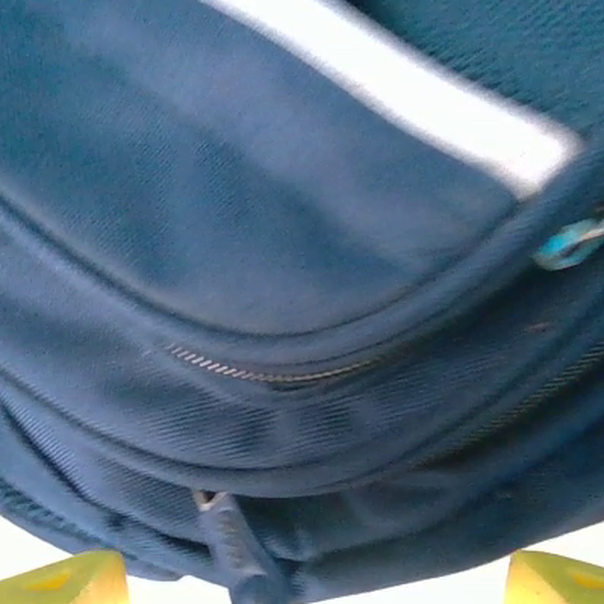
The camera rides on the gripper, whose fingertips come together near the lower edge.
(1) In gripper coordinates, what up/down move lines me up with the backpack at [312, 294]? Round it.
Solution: Move the gripper 4cm up.
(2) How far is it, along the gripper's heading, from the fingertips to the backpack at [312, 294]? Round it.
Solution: Around 3cm to go.
